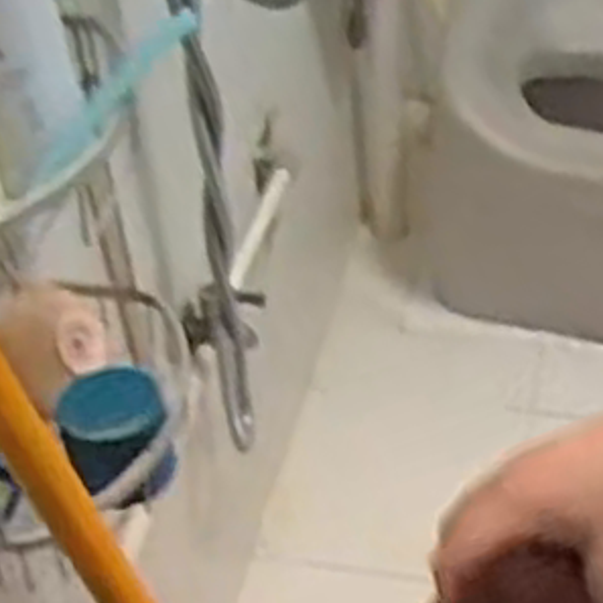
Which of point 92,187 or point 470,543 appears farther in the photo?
point 92,187

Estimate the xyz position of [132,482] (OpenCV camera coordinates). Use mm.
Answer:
(-103, 111, 864)

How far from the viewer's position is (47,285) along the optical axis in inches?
38.58

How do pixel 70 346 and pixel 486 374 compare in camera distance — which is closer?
pixel 70 346

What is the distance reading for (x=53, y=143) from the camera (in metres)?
0.780

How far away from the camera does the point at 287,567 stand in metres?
1.539

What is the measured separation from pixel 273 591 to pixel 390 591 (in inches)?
5.26

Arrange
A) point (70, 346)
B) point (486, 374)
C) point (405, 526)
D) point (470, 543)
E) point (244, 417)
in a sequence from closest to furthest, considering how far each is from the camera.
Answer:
1. point (470, 543)
2. point (70, 346)
3. point (244, 417)
4. point (405, 526)
5. point (486, 374)

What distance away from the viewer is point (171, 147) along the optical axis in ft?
3.674

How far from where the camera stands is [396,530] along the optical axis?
1572 mm

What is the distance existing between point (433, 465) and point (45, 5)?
976 millimetres

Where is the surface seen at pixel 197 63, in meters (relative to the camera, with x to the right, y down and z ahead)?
(-0.076, -0.175, 1.057)

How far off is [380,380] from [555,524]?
3.976 ft

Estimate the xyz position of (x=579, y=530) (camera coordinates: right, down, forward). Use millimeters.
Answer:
(102, 84, 516)

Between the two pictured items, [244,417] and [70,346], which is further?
[244,417]

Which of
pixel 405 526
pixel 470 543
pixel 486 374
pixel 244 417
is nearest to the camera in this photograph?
pixel 470 543

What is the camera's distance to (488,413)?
67.50 inches

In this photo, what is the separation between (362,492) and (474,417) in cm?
21.0

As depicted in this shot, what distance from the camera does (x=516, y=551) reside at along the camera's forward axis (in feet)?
1.772

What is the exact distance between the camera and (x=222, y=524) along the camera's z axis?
150.1cm

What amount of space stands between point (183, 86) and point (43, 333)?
0.723 ft

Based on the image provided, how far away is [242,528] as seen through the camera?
59.92 inches

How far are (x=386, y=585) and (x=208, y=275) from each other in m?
0.478
